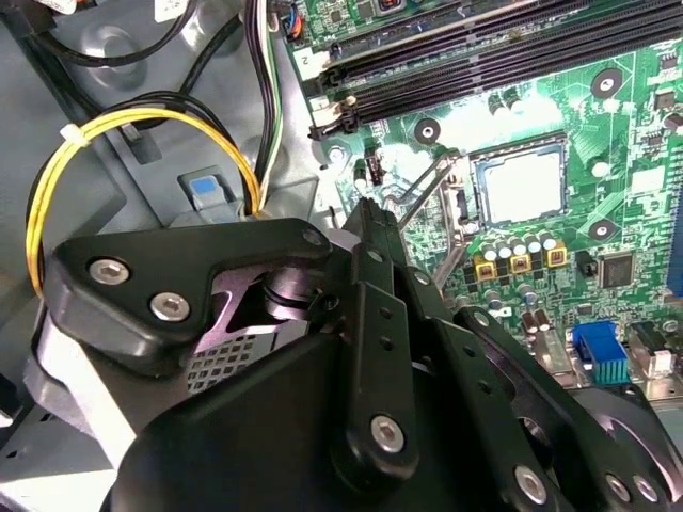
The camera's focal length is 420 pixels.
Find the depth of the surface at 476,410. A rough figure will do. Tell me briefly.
Close to 8 cm.
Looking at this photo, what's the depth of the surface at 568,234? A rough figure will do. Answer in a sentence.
I'd estimate 22 cm.
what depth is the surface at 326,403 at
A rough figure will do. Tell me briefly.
Depth: 7 cm.
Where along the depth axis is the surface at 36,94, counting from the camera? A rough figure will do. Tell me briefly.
Close to 18 cm.
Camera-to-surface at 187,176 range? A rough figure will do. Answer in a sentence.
I'd say 23 cm.
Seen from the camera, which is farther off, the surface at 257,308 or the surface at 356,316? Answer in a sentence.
It's the surface at 257,308.
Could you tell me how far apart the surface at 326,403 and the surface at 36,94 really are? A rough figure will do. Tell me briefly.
Around 20 cm.
